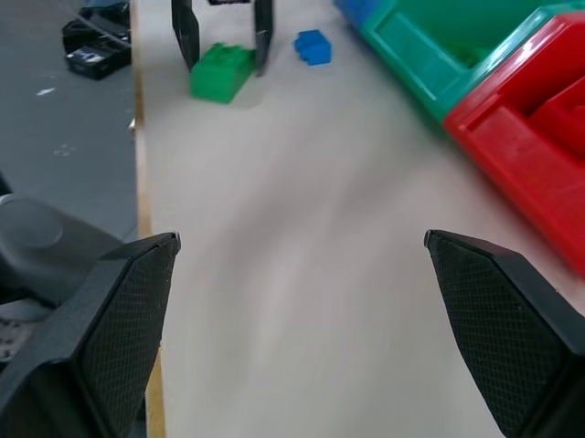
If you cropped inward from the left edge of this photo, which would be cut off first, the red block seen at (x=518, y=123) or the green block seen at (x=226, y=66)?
the green block

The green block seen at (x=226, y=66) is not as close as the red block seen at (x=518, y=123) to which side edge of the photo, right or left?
right

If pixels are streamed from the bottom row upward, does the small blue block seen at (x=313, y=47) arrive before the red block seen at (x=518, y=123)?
no

